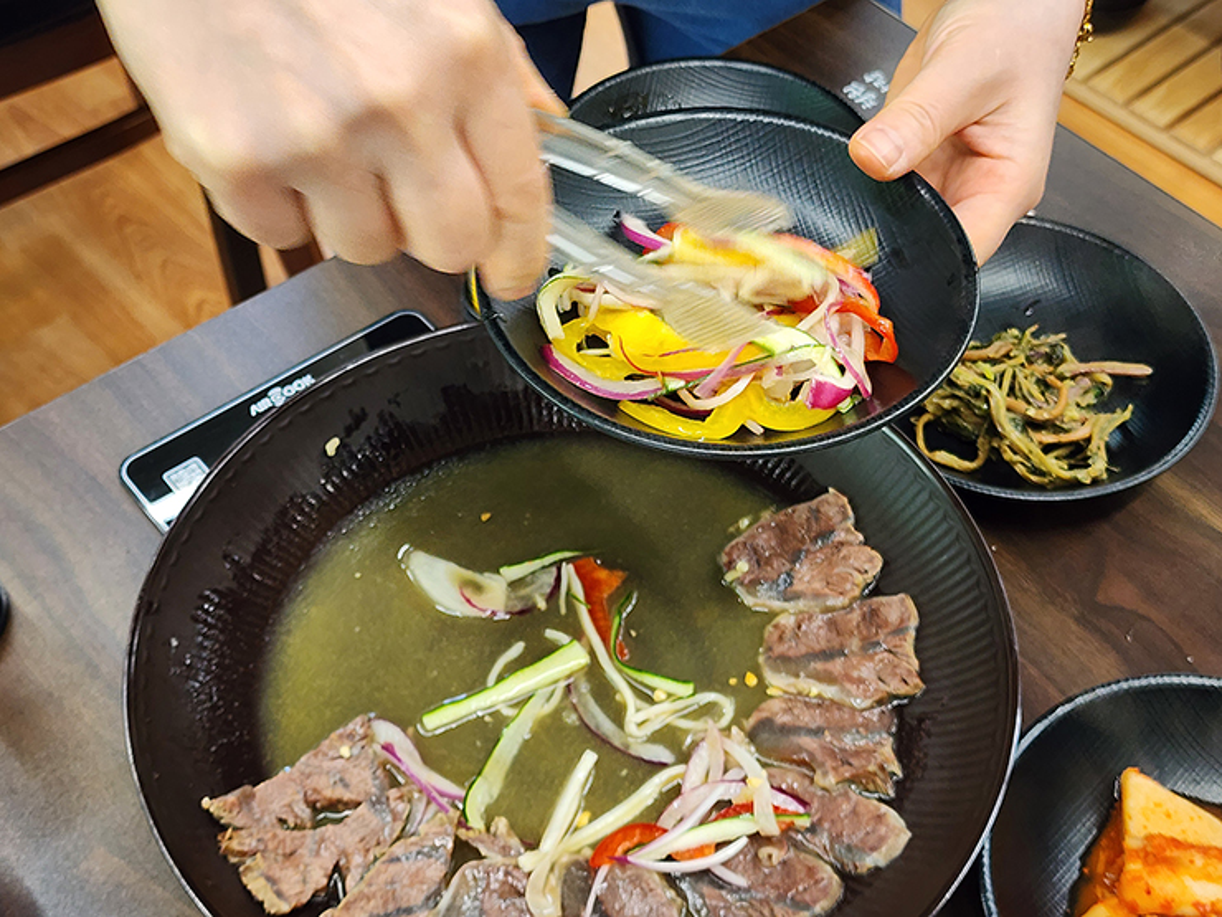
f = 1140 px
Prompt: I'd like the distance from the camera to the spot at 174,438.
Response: 46.6cm.

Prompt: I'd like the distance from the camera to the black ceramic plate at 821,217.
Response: 41.9cm.

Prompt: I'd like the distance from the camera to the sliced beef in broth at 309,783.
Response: 39.0cm.

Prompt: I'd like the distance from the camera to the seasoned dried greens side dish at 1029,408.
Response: 49.2cm.

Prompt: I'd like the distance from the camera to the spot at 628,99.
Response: 54.4cm.

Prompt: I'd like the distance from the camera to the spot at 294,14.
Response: 25.0cm.

